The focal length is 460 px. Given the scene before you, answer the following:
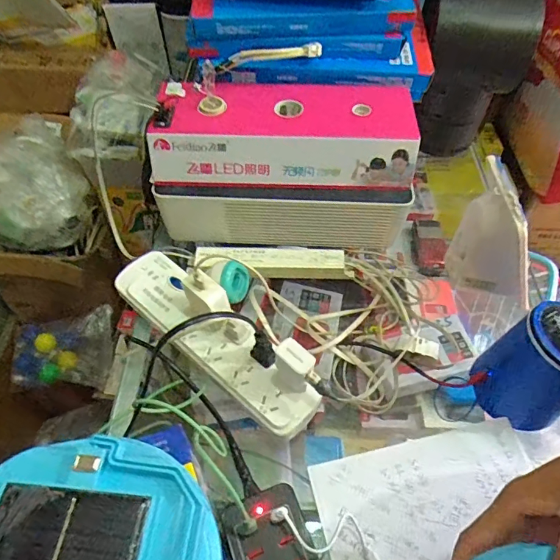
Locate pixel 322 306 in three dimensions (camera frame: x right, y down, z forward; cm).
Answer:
(6.2, 3.8, 66.6)

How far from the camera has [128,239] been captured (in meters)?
1.013

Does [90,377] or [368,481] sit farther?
[90,377]

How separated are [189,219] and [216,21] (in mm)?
224

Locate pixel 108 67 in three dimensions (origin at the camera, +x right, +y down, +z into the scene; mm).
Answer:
(-342, -424, 911)

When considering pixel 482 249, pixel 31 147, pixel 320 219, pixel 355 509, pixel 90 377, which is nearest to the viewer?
pixel 355 509

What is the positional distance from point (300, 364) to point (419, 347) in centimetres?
14.6

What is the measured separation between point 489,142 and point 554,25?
0.297 m

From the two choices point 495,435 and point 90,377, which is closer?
point 495,435

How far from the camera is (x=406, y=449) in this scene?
0.451m

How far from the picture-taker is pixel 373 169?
0.514 metres

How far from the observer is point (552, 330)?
39.6cm

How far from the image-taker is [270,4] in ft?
1.694

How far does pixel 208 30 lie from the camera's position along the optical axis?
0.512 m

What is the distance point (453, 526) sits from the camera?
0.413 meters

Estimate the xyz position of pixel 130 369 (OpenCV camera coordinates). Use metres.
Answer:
(-0.166, 0.099, 0.505)

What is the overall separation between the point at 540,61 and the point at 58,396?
1.370m

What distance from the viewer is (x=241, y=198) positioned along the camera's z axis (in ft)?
1.730

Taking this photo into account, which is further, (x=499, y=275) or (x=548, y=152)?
(x=548, y=152)

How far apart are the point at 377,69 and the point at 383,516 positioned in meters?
0.484

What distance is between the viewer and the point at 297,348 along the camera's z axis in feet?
1.383

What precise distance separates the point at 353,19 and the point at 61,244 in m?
0.725

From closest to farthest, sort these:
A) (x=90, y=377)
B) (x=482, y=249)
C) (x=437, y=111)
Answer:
1. (x=482, y=249)
2. (x=437, y=111)
3. (x=90, y=377)
